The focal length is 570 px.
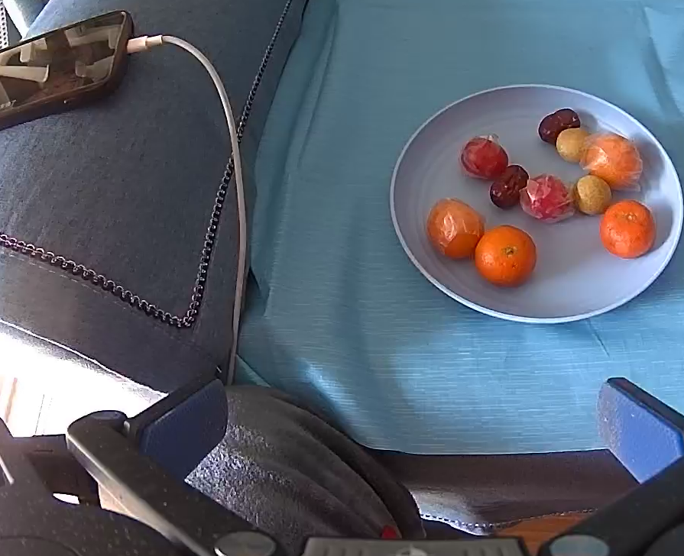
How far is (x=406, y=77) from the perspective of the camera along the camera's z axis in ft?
1.498

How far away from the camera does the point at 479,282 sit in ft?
1.135

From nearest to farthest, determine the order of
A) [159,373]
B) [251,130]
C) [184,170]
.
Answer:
[159,373] < [184,170] < [251,130]

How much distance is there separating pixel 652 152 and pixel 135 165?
13.39 inches

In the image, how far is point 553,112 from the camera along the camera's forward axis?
389 millimetres

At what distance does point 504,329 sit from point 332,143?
194 mm

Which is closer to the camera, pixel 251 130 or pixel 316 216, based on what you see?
pixel 316 216

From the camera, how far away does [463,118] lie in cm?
40.3

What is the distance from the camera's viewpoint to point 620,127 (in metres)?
0.369

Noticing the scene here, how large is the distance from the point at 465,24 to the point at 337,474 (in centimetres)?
40.5

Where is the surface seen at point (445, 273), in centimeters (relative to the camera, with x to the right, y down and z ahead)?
(6.4, -0.3, 34.8)

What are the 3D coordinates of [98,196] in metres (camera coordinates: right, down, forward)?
(-0.135, -0.043, 0.292)

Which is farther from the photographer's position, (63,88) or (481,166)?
(481,166)

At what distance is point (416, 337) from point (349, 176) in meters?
0.134

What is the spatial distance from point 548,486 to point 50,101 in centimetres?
37.8

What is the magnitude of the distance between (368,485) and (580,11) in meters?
0.452

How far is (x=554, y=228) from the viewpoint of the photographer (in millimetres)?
357

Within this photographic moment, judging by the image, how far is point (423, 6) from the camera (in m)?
0.504

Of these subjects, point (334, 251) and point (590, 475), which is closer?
point (590, 475)

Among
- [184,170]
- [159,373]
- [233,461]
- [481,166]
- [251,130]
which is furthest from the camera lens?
[251,130]

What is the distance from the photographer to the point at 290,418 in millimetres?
325

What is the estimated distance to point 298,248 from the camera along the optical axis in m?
0.384

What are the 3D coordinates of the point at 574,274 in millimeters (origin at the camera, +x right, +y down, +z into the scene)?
(146, -1, 338)
